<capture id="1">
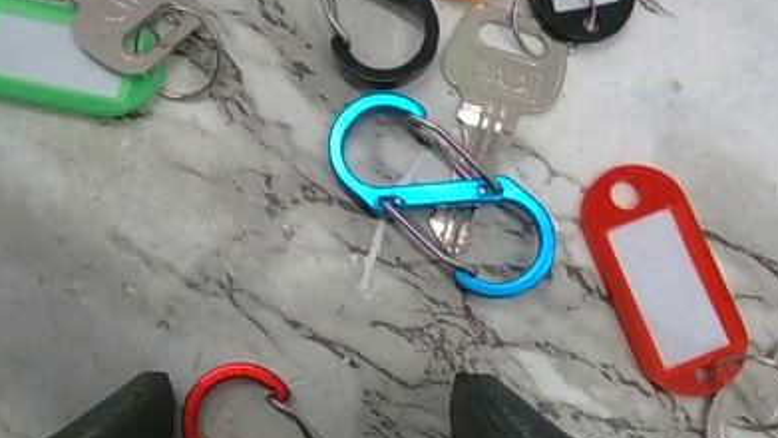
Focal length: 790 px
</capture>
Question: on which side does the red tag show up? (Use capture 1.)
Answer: Right.

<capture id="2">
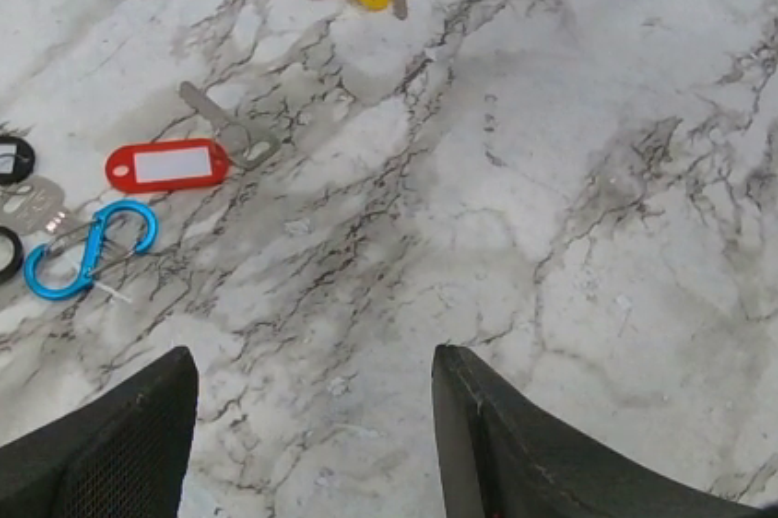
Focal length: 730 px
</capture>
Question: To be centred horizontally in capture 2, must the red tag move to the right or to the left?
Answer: Right.

